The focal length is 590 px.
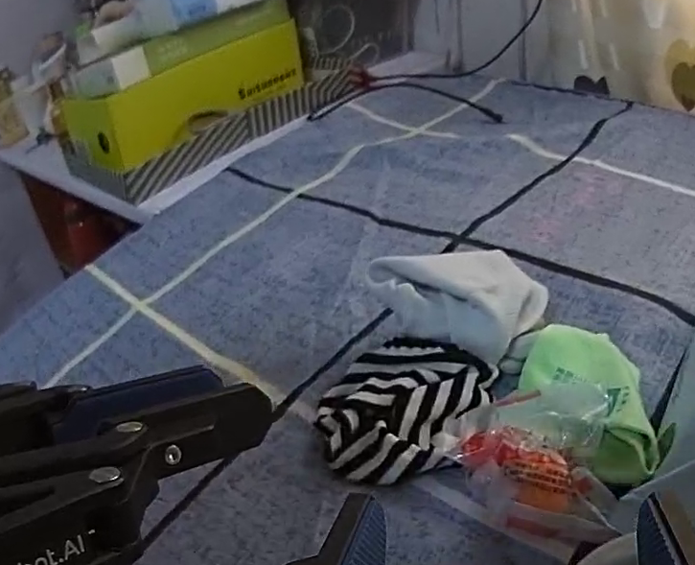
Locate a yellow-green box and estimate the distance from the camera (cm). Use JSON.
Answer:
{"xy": [194, 100], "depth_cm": 63.2}

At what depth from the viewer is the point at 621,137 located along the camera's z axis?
1.563 feet

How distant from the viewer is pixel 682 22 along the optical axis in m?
0.491

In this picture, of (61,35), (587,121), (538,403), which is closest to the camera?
(538,403)

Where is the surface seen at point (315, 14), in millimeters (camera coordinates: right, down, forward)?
(-60, -354, 733)

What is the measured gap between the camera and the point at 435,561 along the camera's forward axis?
0.691 ft

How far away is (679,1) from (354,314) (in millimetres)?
464

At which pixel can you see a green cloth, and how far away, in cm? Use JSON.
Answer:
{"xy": [587, 388], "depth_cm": 23.5}

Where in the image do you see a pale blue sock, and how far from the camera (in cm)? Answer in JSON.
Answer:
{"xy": [462, 292], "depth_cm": 26.9}

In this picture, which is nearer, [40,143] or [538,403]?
[538,403]

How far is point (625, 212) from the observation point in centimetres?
38.4

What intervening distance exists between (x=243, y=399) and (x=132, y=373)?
0.211 meters

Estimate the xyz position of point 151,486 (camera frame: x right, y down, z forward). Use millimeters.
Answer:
(-50, 47, 132)

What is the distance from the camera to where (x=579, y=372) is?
25.6cm

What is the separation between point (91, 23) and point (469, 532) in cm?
95.0

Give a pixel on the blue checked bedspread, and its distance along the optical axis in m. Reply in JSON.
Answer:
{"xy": [606, 200], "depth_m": 0.398}

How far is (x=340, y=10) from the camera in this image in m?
0.741

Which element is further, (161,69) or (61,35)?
(61,35)

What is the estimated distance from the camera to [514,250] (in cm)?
36.1

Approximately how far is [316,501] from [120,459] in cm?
13.8

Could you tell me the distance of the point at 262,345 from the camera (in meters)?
0.339
